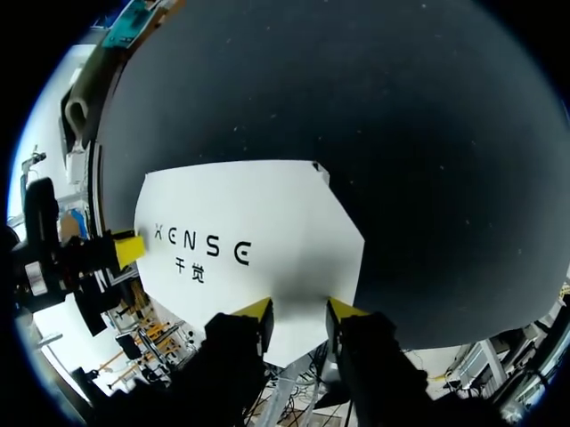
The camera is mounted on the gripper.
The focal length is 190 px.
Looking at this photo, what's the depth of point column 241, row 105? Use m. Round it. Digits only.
0.15
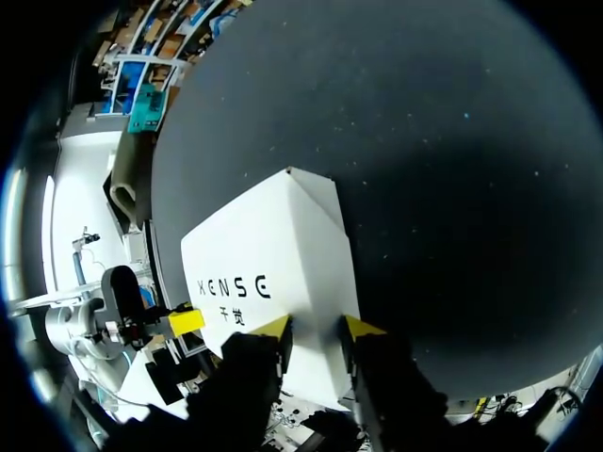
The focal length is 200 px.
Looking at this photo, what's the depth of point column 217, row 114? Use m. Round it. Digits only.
0.21
